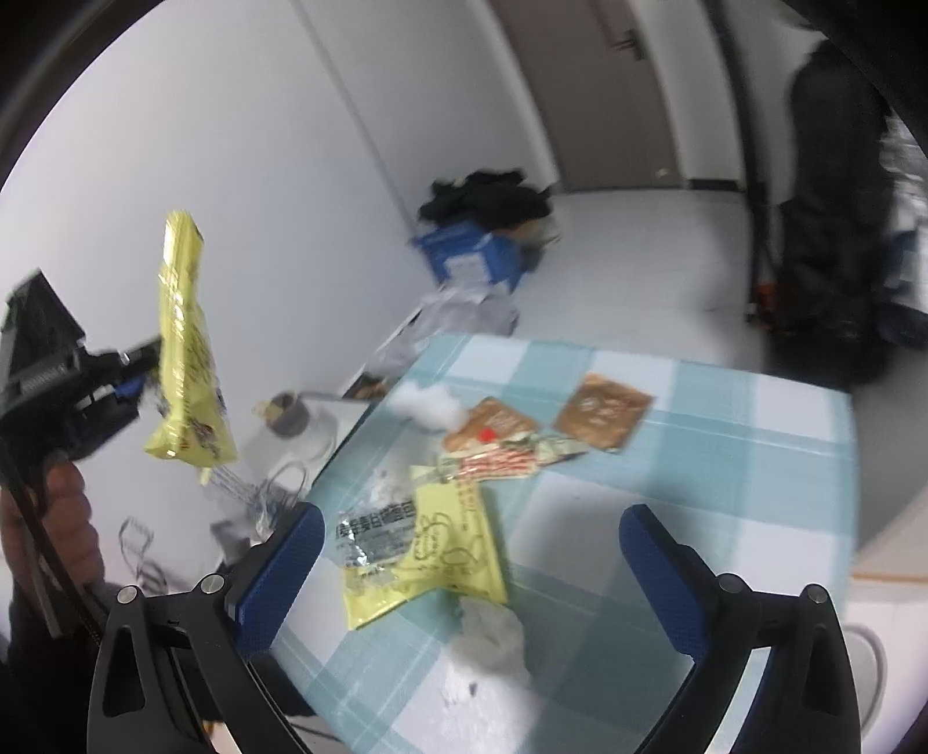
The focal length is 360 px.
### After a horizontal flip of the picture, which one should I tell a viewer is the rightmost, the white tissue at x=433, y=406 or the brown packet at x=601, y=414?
The white tissue.

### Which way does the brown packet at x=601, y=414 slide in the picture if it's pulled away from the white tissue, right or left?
Right.

